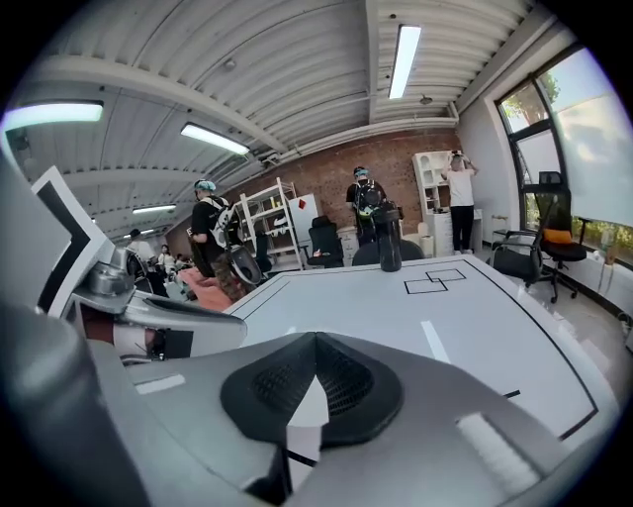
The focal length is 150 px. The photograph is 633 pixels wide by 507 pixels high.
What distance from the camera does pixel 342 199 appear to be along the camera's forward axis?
300.6 cm

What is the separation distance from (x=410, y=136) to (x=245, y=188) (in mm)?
4025

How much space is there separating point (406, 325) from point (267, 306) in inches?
14.23

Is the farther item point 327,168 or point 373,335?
point 327,168

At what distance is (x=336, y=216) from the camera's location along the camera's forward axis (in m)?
3.147

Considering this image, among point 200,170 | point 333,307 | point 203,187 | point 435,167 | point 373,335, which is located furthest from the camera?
point 200,170

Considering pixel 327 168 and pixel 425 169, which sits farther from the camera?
pixel 327 168

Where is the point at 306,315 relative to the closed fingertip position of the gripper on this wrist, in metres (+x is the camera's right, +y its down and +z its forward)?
(-0.018, 0.083, 0.234)

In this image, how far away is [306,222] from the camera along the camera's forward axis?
274.4cm

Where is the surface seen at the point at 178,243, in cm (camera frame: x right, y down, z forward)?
(-522.6, -55.7, 446.8)

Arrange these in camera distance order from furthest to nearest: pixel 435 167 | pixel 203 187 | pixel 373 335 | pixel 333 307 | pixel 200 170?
1. pixel 200 170
2. pixel 435 167
3. pixel 203 187
4. pixel 333 307
5. pixel 373 335

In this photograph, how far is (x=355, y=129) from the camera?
2165mm

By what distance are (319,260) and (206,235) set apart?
1471mm

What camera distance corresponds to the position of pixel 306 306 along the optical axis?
1.237 feet

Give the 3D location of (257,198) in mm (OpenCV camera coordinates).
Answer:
(-1300, -1306, 3050)

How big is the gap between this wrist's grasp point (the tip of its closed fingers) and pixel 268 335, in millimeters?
239

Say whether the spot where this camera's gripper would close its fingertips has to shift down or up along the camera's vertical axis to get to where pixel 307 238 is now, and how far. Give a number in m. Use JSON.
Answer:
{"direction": "up", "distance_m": 0.427}

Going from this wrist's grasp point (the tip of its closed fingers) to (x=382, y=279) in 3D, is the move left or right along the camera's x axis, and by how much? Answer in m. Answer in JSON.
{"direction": "right", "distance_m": 0.197}

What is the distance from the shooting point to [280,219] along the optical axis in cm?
289.6

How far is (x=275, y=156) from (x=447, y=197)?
3.508m

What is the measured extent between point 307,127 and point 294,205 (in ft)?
5.235

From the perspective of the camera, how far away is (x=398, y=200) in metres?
2.686

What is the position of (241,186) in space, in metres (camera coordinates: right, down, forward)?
(-1.996, -1.899, 3.537)

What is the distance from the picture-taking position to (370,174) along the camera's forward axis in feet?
8.846

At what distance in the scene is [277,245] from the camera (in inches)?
144.12

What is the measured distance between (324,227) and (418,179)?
80.24 inches

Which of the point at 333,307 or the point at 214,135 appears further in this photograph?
the point at 214,135
